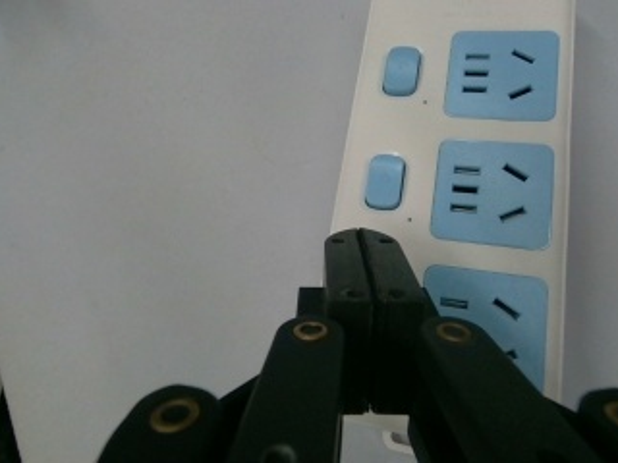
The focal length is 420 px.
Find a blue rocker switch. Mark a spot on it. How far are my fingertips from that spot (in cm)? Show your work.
Where the fingertips would meet: at (347, 255), depth: about 11.2 cm
Blue rocker switch: at (385, 182), depth: about 13.6 cm
Ahead = object depth - fingertip depth = 13.6 - 11.2 = 2.4 cm
Right of the fingertips: about 1.4 cm
Down from the fingertips: about -2.2 cm
Total distance = sqrt(ahead^2 + right^2 + down^2) = sqrt(2.4^2 + 1.4^2 + (-2.2)^2) = 3.5 cm
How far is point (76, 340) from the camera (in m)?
0.18
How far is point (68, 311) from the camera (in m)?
0.19
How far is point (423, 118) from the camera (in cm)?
14.0
